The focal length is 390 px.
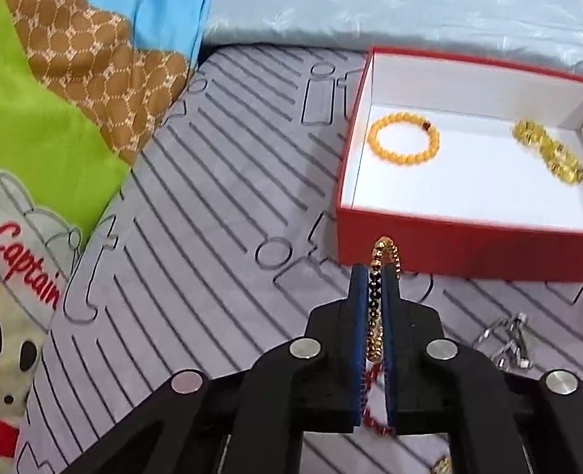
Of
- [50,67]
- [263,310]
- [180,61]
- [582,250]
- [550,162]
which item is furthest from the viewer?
[180,61]

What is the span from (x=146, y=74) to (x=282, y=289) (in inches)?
12.80

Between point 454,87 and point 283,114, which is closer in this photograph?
point 454,87

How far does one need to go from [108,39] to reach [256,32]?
18.0 centimetres

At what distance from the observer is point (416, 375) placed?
0.075 meters

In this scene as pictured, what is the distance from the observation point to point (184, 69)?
417 mm

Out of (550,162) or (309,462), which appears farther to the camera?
(550,162)

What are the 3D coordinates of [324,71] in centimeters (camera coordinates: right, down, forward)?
(3.2, -18.1, 39.4)

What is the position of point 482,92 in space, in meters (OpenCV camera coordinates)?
(0.174, -0.131, 0.304)

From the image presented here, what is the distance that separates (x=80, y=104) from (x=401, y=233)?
1.124ft

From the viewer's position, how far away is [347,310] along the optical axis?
0.099m

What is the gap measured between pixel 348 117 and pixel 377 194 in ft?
0.326

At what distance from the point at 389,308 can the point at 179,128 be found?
324 millimetres

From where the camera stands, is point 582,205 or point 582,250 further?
point 582,205

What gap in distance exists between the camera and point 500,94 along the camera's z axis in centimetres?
29.9

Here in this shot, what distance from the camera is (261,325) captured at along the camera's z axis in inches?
9.68

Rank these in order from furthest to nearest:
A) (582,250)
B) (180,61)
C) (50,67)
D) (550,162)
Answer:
1. (180,61)
2. (50,67)
3. (550,162)
4. (582,250)

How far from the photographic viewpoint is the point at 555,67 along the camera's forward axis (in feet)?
1.108

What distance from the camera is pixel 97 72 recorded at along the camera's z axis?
36.9cm

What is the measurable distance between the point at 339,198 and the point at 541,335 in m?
0.163

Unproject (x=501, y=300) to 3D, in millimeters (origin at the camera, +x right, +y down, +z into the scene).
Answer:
(138, 47, 230)

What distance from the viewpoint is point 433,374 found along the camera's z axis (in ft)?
0.244

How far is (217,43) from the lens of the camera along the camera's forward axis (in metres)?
0.436
